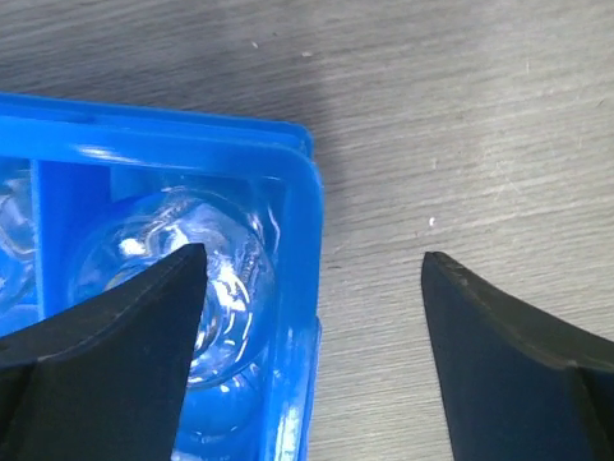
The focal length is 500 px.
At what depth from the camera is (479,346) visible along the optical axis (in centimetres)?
9.6

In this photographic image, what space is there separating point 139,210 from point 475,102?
0.141m

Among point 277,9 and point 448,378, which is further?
point 277,9

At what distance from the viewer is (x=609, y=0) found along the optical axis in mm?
191

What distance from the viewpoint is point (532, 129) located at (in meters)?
0.209

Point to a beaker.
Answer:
(230, 277)

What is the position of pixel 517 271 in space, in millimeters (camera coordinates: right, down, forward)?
(98, 19, 230)

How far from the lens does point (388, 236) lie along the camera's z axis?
227mm

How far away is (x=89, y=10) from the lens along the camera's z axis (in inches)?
7.89

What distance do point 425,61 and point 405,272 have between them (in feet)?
0.309

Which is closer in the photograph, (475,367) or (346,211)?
(475,367)

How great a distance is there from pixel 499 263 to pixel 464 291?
13.4 cm

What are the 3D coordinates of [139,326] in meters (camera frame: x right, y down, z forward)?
(-0.032, 0.018, 0.098)

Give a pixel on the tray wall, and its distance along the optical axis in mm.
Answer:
[300,217], 138 mm

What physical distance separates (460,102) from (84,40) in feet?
0.521

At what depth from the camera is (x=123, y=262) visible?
17.4 cm

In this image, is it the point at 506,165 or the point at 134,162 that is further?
the point at 506,165

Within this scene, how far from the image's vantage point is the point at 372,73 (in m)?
0.204

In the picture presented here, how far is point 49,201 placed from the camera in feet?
0.520
